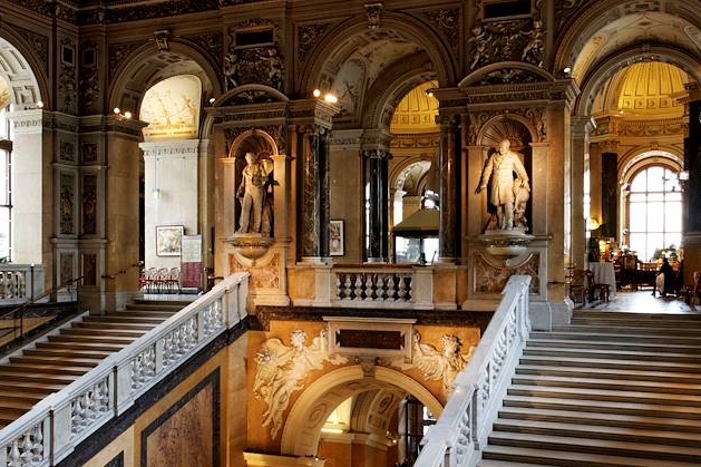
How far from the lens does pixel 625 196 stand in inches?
1005

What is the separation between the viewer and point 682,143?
23.3m

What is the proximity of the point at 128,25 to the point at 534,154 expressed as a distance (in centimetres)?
837

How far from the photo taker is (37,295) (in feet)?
45.3

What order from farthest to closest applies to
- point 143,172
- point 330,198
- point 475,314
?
point 143,172 → point 330,198 → point 475,314

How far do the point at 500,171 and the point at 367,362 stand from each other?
386 cm

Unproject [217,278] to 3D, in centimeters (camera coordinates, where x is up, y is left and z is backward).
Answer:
(-83, 245, -1383)

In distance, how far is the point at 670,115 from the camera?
2319 centimetres

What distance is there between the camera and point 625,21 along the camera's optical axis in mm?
12600

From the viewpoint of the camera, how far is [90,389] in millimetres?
9624

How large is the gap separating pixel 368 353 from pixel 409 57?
24.0 ft

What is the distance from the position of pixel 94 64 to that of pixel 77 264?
3976mm

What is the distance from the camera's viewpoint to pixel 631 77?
23.1m

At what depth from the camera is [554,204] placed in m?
11.8

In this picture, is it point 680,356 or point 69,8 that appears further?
point 69,8

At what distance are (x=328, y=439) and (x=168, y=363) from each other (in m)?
6.24

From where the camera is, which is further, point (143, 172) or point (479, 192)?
point (143, 172)

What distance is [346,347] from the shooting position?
40.9 ft

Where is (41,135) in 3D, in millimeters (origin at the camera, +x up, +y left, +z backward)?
(1829, 5776, -14269)

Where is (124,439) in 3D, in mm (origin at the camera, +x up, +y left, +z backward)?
(-2829, 3096, -10216)

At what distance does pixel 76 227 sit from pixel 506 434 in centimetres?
994

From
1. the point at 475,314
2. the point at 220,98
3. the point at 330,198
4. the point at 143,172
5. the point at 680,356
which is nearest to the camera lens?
the point at 680,356
